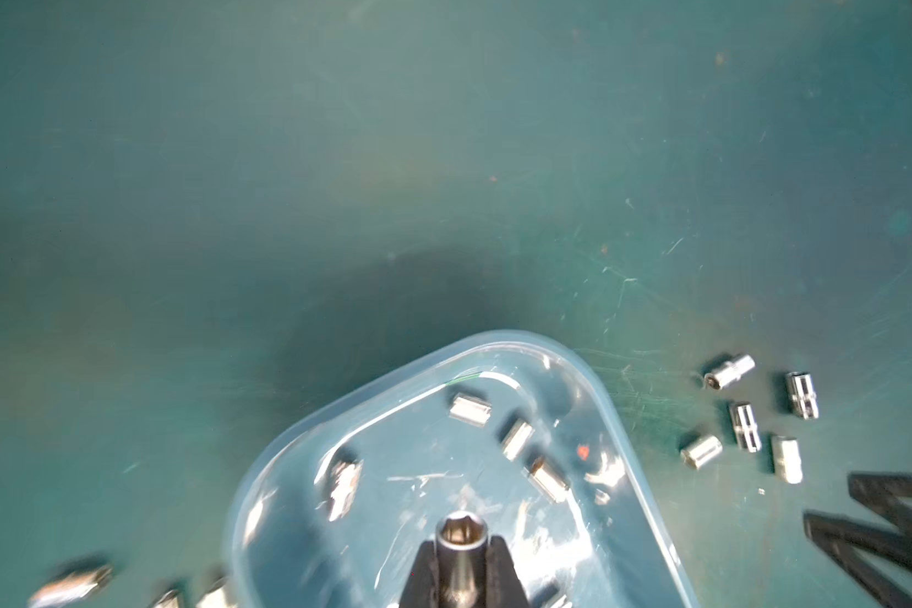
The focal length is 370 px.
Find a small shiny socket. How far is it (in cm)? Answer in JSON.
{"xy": [743, 423], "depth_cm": 22.7}
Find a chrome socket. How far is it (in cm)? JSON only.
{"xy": [732, 370], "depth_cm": 22.4}
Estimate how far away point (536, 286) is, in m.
0.22
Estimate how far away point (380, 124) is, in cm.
21.6
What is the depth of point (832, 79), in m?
0.25
